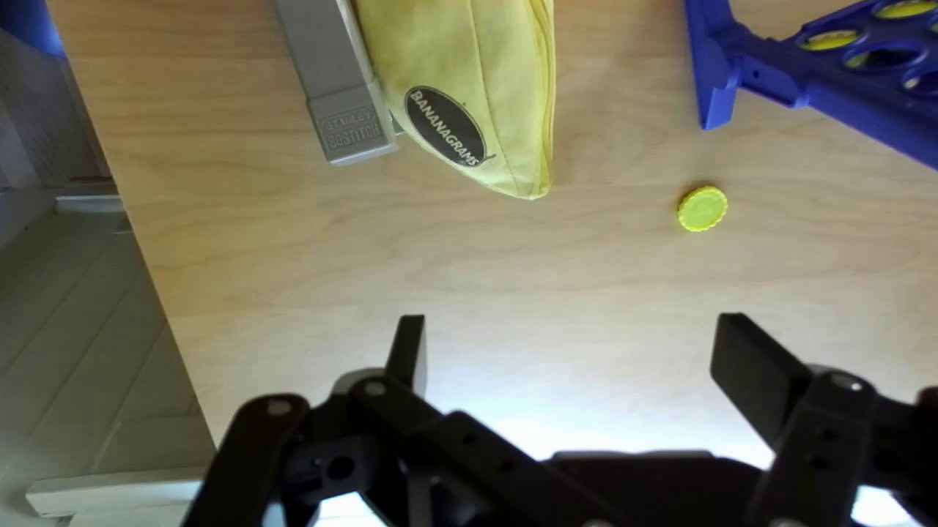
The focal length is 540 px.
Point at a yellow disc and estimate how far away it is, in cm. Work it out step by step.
Location: (702, 208)
Opposite edges: (682, 227), (720, 189)
Size in pixels = √((720 − 682)² + (227 − 189)²) = 54 px
Physical size ≈ 3.4 cm
Distance from the camera = focal length × physical size ÷ size in pixels = 540 × 3.4 ÷ 54 = 34.0 cm
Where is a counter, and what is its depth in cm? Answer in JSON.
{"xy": [549, 271], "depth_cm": 37.4}
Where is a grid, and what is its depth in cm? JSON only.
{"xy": [829, 83], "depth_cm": 21.5}
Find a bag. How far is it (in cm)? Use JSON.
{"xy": [469, 74], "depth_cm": 24.5}
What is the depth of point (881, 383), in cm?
49.5
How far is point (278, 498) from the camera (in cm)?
8.6
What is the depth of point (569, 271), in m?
0.377
